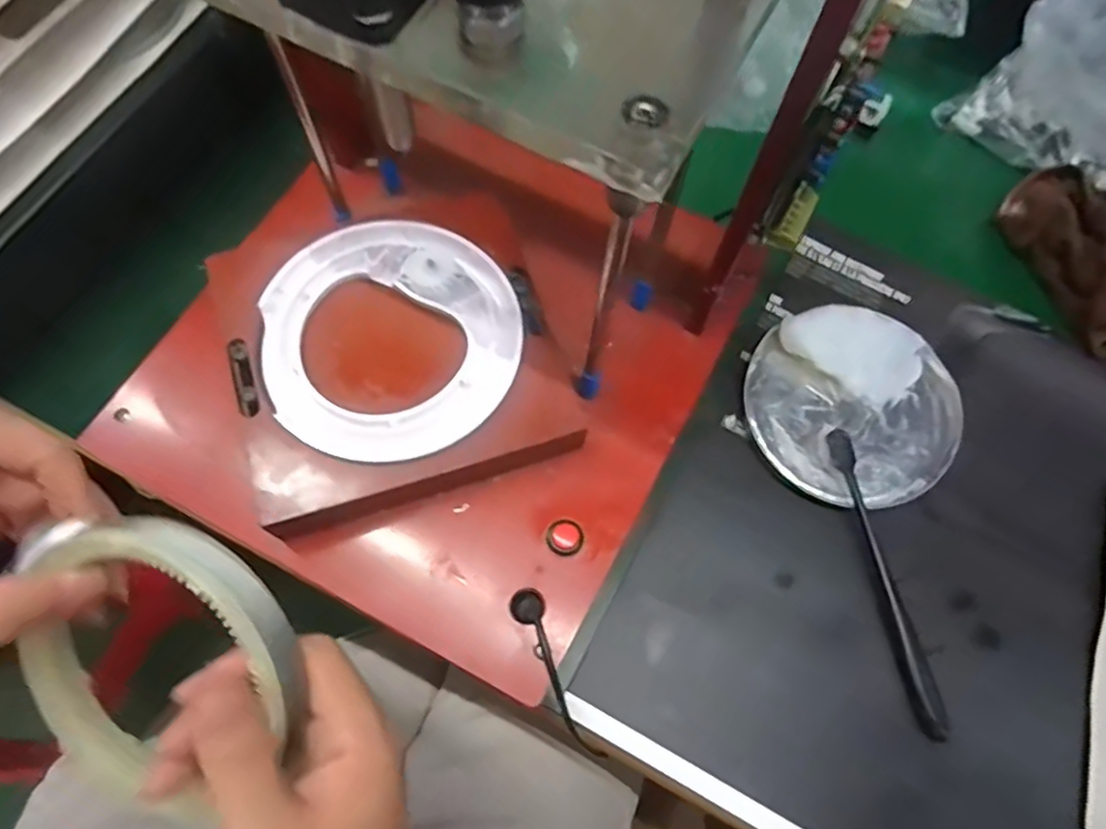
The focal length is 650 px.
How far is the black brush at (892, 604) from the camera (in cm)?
36.9
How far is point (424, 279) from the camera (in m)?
0.32
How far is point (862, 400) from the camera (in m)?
0.39
